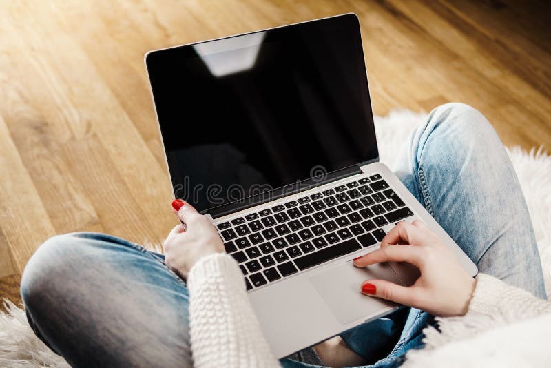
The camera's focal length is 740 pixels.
Please, the length of the laptop keyboard @ (311, 229)?
Approximately 23.7 centimetres.
Determine the length of the keyboard key @ (327, 254).
Approximately 8.5 centimetres.
How long is the laptop hinge @ (283, 191), as best you can tell?
Approximately 22.1 centimetres.
